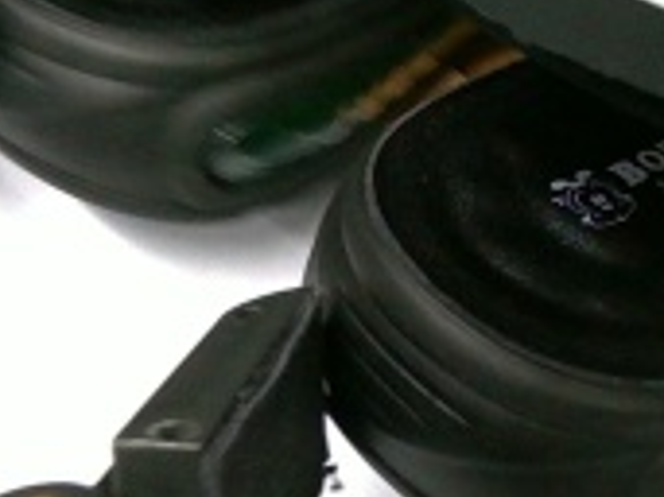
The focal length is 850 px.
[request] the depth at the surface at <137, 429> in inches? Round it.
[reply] 3 inches
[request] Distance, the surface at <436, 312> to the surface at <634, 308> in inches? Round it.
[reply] 1 inch
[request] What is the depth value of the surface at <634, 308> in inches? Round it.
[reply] 4 inches
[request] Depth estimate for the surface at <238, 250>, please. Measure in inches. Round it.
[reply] 6 inches
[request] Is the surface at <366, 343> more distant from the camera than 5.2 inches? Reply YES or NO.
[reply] NO
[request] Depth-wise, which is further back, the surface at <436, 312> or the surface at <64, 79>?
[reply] The surface at <64, 79>
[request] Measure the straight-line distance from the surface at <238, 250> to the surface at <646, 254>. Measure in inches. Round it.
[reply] 3 inches
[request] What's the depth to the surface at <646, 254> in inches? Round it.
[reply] 4 inches
